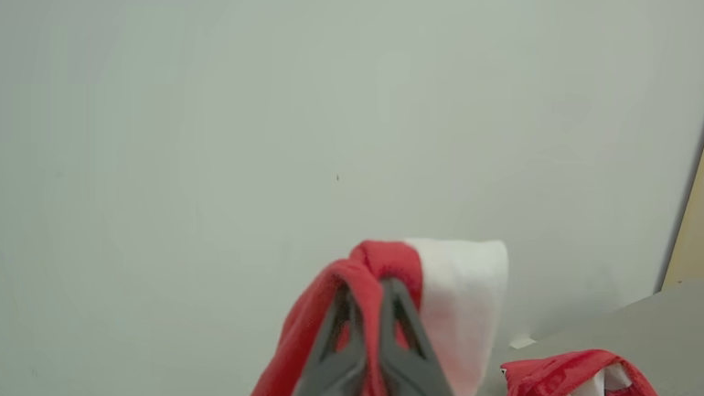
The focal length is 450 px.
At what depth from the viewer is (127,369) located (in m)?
0.558

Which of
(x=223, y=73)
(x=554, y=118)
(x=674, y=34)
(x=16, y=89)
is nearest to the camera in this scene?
(x=16, y=89)

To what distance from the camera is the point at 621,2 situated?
3.407ft

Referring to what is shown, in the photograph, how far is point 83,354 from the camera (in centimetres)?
52.6

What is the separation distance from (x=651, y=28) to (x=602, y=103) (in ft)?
0.857

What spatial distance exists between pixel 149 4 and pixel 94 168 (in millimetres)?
193

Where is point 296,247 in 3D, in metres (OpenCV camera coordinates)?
(-0.084, 0.076, 0.678)

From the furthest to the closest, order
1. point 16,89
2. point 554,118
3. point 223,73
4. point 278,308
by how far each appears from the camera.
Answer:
point 554,118
point 278,308
point 223,73
point 16,89

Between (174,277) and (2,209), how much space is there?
0.198 meters

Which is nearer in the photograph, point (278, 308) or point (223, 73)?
point (223, 73)

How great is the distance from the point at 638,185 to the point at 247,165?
1.207 meters

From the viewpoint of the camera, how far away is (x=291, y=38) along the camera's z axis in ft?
2.041

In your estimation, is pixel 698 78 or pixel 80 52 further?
pixel 698 78

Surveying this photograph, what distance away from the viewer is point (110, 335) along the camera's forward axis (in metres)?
0.542

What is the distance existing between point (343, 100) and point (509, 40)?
1.244ft

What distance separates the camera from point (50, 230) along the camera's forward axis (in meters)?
0.493

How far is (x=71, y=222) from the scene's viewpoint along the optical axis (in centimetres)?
50.4

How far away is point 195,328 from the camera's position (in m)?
0.604

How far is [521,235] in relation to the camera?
100.5 cm

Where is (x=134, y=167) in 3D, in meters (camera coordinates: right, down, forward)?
(-0.255, -0.035, 0.535)

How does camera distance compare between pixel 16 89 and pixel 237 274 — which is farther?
pixel 237 274

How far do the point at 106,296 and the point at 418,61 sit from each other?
0.571 metres

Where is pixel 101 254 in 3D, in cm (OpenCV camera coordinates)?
(-29.8, 6.7, 52.5)
